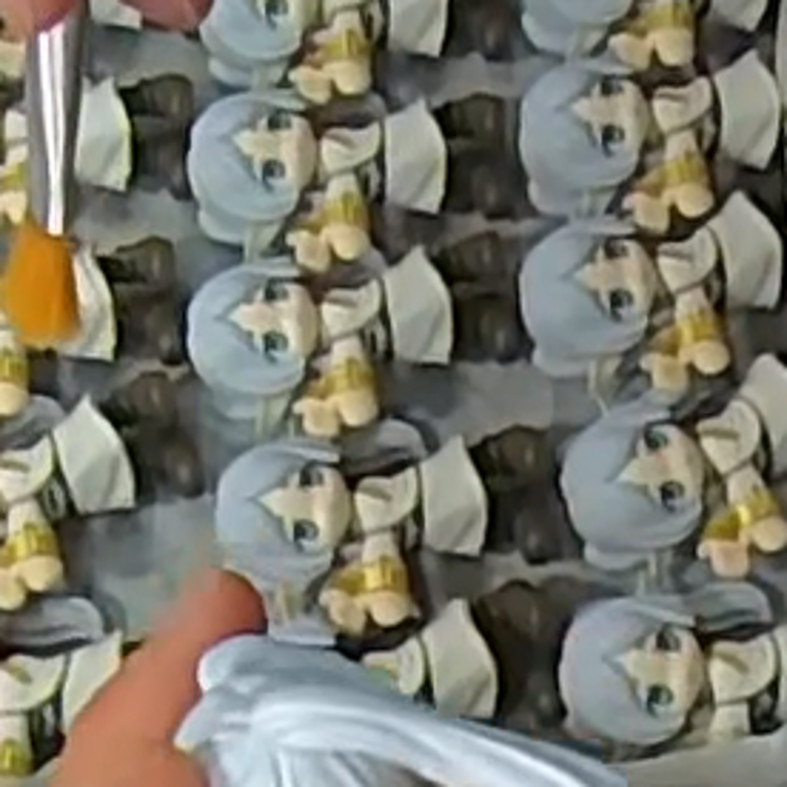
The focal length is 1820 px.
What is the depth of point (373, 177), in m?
0.356
